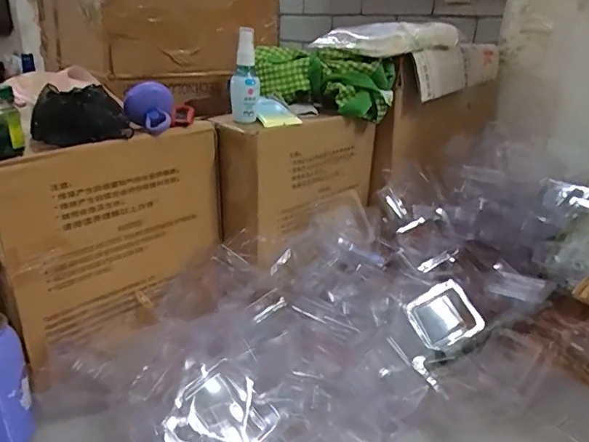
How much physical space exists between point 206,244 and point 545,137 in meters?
0.69

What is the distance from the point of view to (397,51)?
2.402 ft

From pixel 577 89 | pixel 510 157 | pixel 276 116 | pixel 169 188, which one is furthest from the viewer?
pixel 510 157

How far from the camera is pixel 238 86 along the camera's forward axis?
2.101 feet

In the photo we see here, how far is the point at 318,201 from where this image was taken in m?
0.76

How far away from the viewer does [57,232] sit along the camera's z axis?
52.5cm

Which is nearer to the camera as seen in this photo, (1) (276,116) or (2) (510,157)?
(1) (276,116)

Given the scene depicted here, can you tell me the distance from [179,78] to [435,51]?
0.43 meters

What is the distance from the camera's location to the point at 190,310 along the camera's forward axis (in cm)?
68.3

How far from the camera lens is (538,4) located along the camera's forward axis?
3.057 ft

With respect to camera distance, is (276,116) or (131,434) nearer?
(131,434)

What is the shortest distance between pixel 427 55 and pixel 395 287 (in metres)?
0.38

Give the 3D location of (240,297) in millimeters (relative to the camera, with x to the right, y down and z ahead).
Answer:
(-68, 96, 613)

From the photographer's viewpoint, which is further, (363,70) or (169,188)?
(363,70)

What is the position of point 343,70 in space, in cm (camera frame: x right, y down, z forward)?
(7.4, -22.7, 74.0)

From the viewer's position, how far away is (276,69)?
75.9 cm

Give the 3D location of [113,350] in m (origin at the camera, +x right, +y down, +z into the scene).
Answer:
(-0.209, 0.149, 0.561)

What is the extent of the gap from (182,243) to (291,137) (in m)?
0.21

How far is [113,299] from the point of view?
60.7cm

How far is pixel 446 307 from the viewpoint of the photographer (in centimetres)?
65.3

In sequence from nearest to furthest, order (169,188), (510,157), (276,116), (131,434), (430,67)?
(131,434) < (169,188) < (276,116) < (430,67) < (510,157)

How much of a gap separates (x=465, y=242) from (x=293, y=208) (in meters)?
0.34

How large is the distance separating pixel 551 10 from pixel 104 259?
2.961 feet
